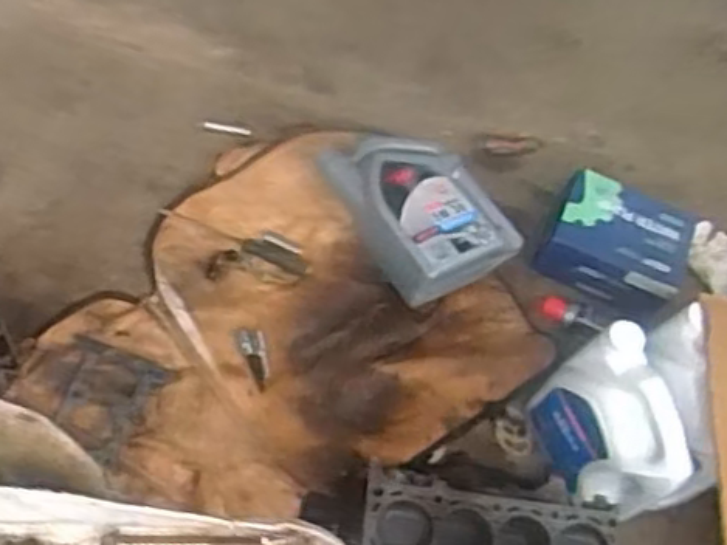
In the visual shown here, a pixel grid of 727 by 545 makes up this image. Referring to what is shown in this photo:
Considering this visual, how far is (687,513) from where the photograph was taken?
1.43 m

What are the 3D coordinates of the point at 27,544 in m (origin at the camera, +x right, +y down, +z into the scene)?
(-0.141, 0.114, 0.399)

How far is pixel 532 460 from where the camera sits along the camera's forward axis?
146.7cm

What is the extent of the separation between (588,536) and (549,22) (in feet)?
3.10

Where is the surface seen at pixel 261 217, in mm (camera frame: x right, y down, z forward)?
(-165, -89, 1553)

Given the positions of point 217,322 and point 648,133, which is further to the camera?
point 648,133

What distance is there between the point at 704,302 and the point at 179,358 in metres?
0.74

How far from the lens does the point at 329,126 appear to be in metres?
1.64

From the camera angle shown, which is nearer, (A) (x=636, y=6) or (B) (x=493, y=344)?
(B) (x=493, y=344)

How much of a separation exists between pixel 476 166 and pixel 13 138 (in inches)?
30.22

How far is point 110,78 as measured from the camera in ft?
5.30

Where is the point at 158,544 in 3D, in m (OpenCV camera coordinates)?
(-0.086, 0.114, 0.402)

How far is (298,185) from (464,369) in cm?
39.6

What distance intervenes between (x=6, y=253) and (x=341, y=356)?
21.36 inches

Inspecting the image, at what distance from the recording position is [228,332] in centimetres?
146.1

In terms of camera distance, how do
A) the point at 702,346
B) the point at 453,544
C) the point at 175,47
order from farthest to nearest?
1. the point at 175,47
2. the point at 702,346
3. the point at 453,544

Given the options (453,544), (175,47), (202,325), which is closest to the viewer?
(453,544)

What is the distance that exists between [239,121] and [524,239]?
0.52m

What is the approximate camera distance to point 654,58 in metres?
1.75

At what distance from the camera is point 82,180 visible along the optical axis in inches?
59.83

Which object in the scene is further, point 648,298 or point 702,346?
point 648,298

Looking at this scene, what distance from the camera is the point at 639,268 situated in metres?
1.55

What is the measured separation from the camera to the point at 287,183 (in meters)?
1.56
